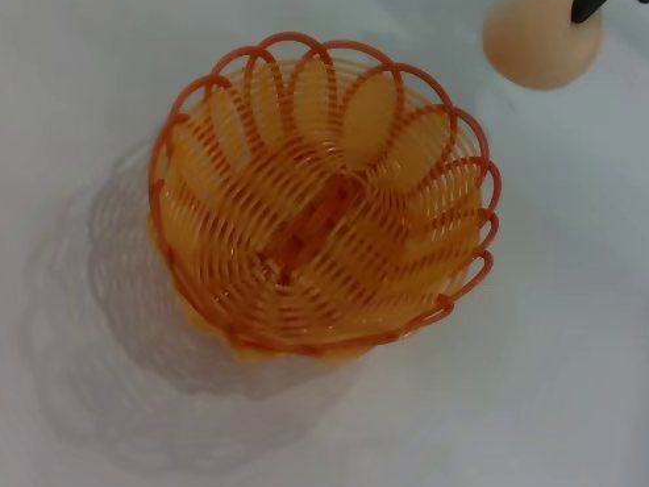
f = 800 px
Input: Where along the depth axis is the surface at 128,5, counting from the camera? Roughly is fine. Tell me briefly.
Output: Looks like 385 mm.
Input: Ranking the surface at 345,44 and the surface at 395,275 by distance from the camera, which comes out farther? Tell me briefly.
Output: Looks like the surface at 345,44.
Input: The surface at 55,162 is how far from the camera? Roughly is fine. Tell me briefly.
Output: Close to 317 mm.
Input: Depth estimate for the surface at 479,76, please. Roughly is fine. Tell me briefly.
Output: Approximately 479 mm.
